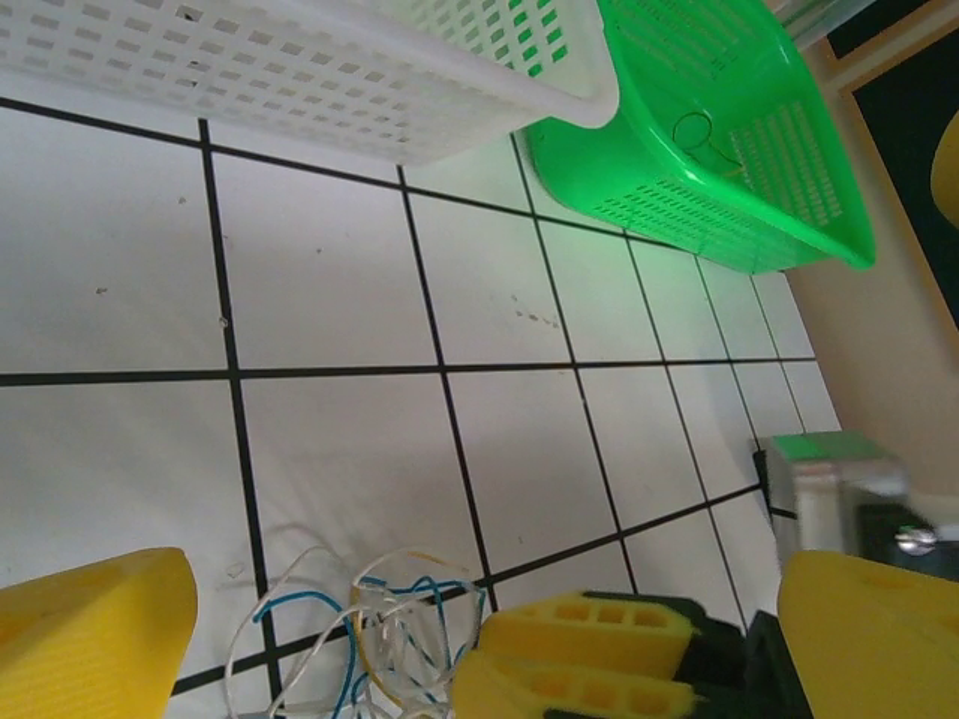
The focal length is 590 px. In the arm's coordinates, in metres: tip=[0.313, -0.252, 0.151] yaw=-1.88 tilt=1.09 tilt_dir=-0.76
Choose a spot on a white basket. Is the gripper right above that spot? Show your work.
White basket: pixel (405, 81)
Where the gripper would land: (203, 615)
Gap right in the image ≈ 0.009 m
Gap up in the image ≈ 0.177 m
Image right, in the arm's axes = (cos(yaw), sin(yaw)) = (cos(-1.88), sin(-1.88)) = (-0.304, -0.953)
Image up, in the arm's axes = (-sin(yaw), cos(yaw)) = (0.953, -0.304)
Move = gap right × image right + gap up × image up = 0.009 × (-0.304, -0.953) + 0.177 × (0.953, -0.304) = (0.166, -0.062) m
Target = tip + move = (0.313, -0.252) + (0.166, -0.062) = (0.479, -0.314) m
Distance to move = √(0.166² + (-0.062)²) = 0.177 m
Lined up (within 0.02 m)? 0.177 ≥ 0.02, so no
